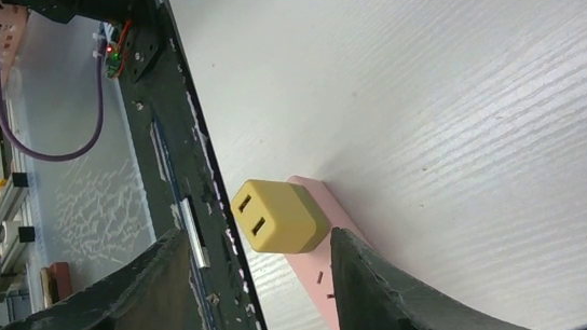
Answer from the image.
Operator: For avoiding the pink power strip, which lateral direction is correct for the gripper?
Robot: left
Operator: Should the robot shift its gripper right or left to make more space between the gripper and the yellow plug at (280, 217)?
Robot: left
